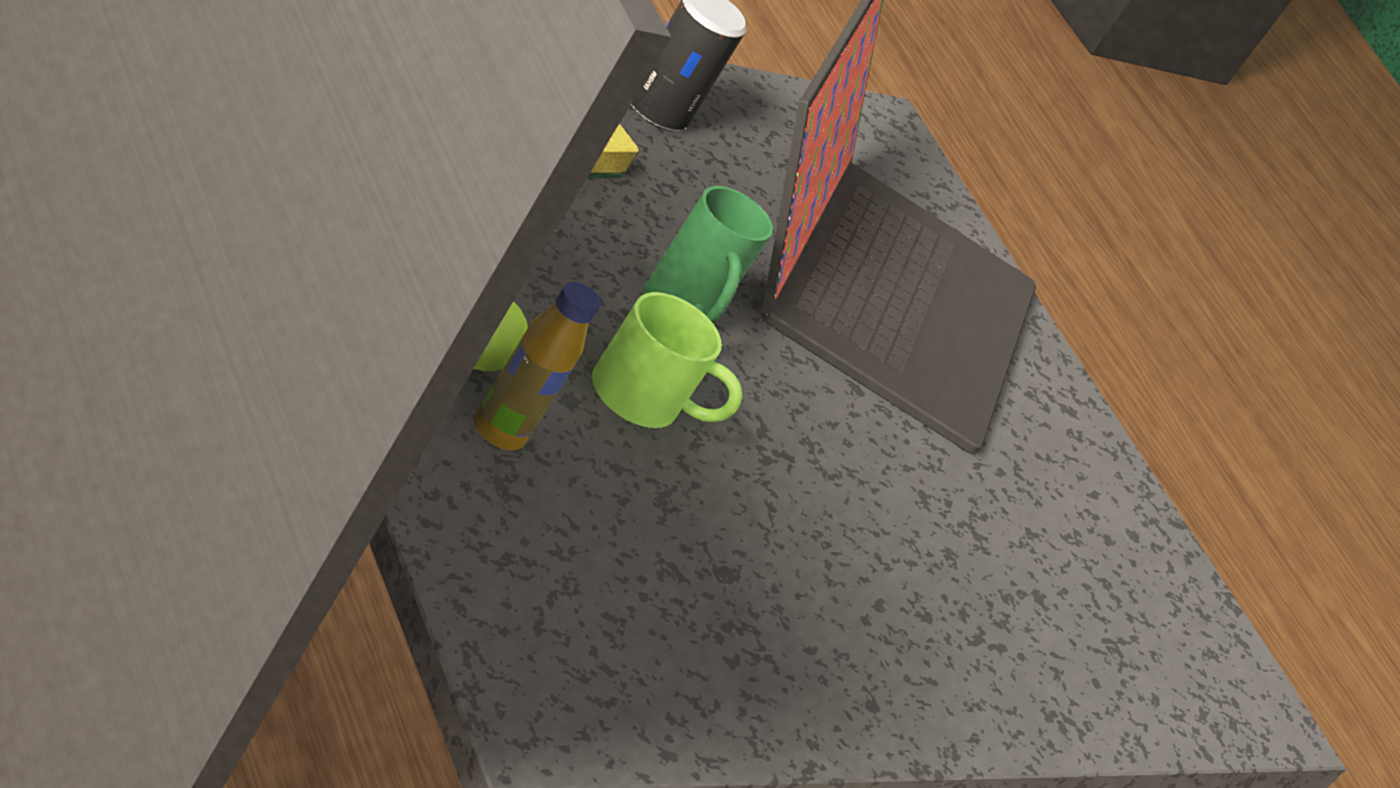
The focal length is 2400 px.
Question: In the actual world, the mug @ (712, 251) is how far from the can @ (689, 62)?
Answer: 1.0 feet

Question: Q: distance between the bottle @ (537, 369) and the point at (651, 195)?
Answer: 1.5 feet

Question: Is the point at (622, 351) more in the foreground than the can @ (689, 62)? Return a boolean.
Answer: true

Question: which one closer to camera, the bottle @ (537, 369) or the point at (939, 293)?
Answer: the bottle @ (537, 369)

